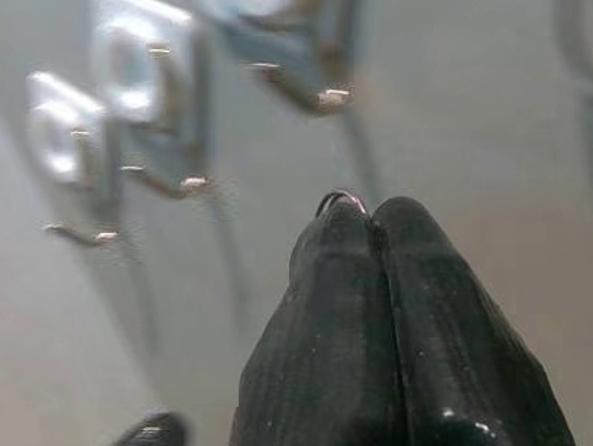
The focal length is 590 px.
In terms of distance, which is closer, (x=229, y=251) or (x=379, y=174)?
(x=379, y=174)

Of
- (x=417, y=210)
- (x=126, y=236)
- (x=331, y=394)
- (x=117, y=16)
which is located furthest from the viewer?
(x=126, y=236)

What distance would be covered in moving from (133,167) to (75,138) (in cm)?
2.4

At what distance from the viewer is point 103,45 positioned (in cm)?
17.8

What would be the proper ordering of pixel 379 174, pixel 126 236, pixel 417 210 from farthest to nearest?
pixel 126 236
pixel 379 174
pixel 417 210

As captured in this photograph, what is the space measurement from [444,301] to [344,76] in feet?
0.252

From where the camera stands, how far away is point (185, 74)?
0.164 m

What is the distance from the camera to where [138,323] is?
10.16 inches

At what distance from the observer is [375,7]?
0.388ft

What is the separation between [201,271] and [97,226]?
0.061 meters

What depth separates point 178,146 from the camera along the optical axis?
0.606 ft

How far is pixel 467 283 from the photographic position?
0.070 meters

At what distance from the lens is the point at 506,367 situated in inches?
2.39

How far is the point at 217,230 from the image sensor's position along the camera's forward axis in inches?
7.58

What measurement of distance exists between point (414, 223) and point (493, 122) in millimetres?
40

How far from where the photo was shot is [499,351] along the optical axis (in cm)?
6.2

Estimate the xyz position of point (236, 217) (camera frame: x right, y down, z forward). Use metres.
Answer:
(-0.018, -0.002, 0.183)

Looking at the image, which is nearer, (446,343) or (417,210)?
(446,343)

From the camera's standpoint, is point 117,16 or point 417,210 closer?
point 417,210

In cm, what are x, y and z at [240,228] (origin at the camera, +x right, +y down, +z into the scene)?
(-1.7, 0.1, 18.4)

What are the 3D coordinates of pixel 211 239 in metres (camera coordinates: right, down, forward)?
(-0.027, 0.005, 0.196)

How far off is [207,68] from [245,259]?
0.061 meters
